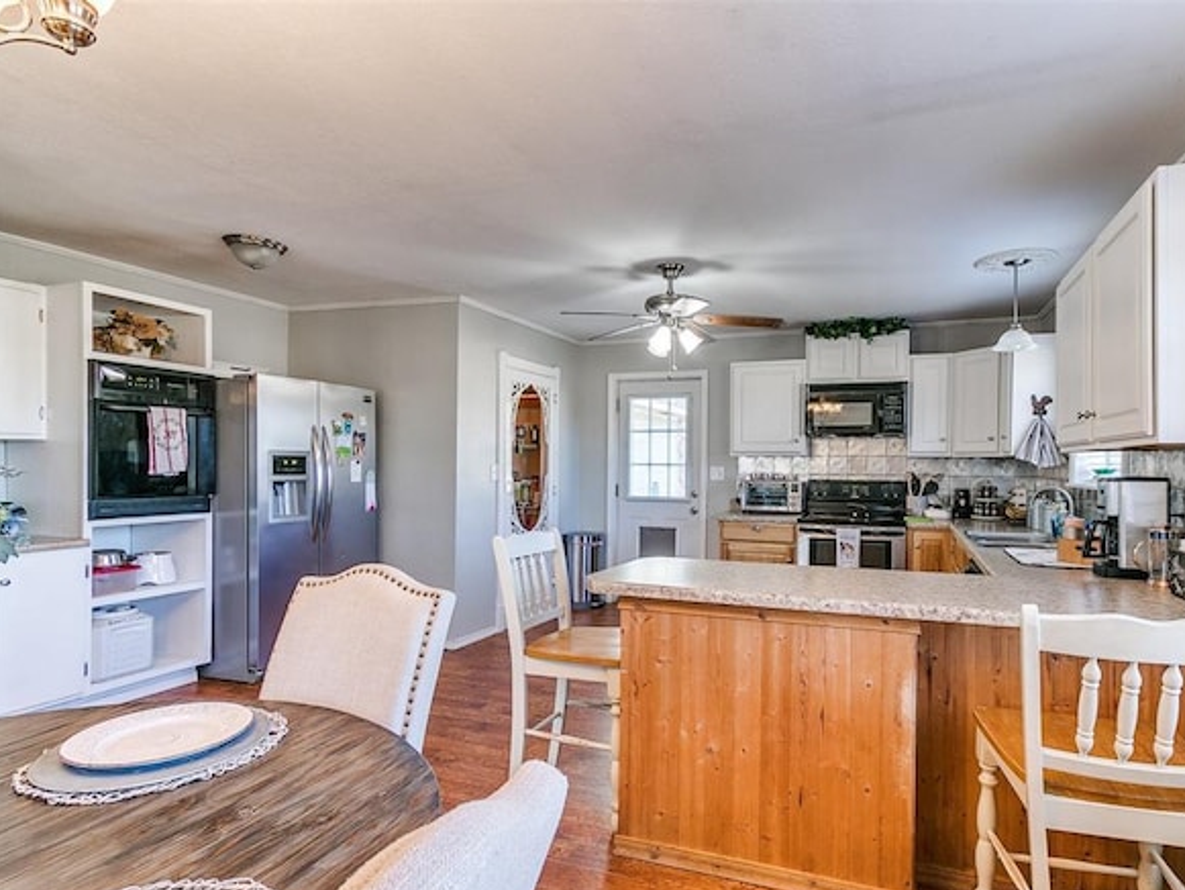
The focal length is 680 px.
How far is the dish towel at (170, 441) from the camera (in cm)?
367.4
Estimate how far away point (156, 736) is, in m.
1.218
